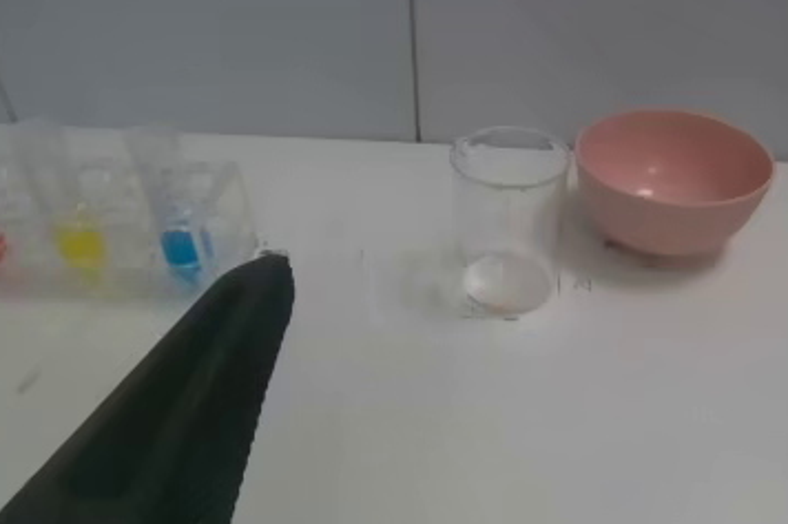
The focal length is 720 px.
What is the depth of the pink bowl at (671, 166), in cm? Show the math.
Real size ≈ 14.3 cm
Edges: (581, 183), (769, 183)
Size in pixels = 769 − 581 = 188 px
Distance = focal length × real size ÷ size in pixels = 720 × 14.3 ÷ 188 = 54.8 cm
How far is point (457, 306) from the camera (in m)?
0.510
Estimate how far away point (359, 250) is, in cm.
55.5
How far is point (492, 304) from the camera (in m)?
0.506
